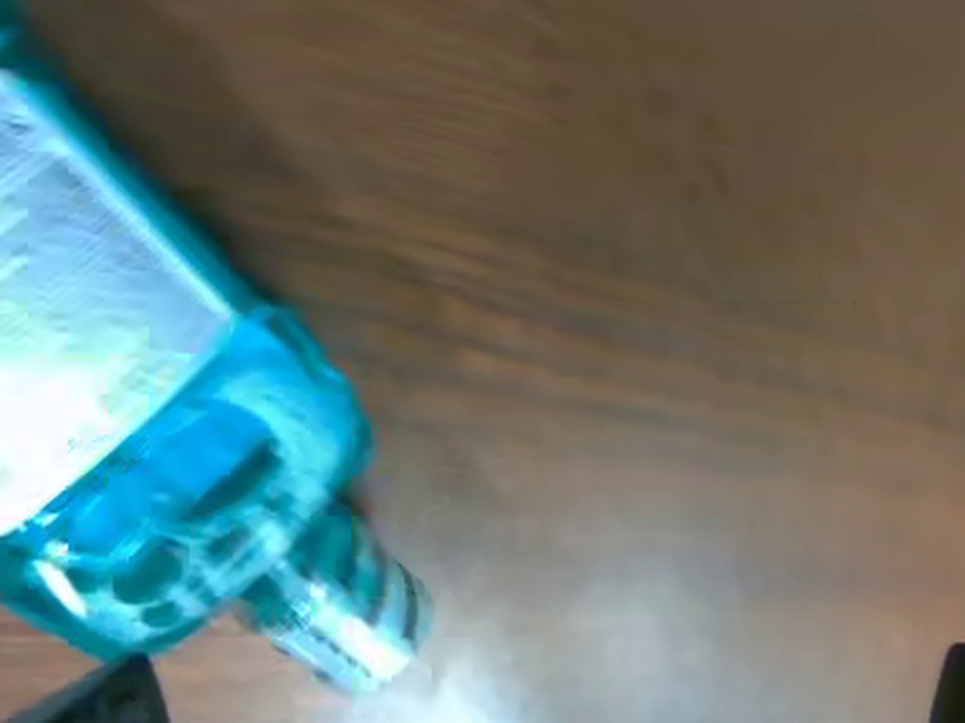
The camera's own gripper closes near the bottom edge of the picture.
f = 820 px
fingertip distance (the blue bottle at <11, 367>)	11 centimeters.
